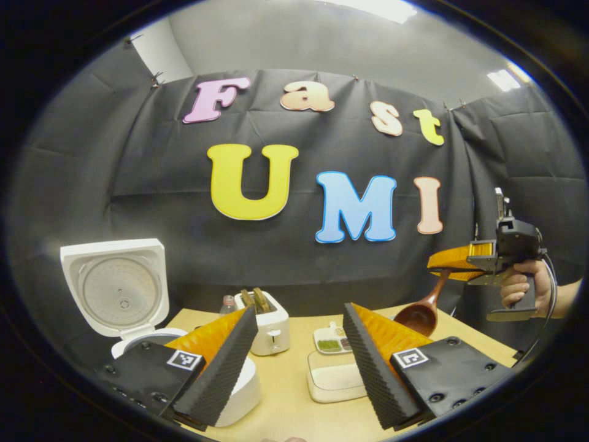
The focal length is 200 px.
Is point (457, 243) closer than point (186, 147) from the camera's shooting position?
No

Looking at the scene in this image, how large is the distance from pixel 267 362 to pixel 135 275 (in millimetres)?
494

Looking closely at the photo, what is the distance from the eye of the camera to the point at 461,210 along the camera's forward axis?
86.7 cm

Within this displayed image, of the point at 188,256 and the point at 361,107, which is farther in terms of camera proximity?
the point at 361,107

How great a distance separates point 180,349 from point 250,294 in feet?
2.035

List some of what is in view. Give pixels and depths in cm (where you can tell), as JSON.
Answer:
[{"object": "open rice cooker", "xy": [118, 294]}, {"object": "toaster", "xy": [269, 319], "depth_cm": 50.6}]

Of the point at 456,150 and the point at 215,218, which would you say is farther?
the point at 456,150

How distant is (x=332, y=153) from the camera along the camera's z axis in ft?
2.622

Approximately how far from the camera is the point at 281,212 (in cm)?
77.5

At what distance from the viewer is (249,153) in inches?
29.28

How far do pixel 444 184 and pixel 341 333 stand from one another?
3.345 ft

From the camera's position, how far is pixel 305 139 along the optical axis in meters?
0.784

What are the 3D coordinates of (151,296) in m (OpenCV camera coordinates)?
(-0.353, 0.207, 0.350)

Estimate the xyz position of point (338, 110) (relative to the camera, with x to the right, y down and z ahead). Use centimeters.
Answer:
(21.0, -61.5, 80.2)

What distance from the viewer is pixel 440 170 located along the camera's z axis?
0.853 meters

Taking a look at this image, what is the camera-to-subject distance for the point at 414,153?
840mm

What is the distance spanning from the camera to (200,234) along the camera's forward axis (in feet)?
2.394

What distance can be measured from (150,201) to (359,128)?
1031mm
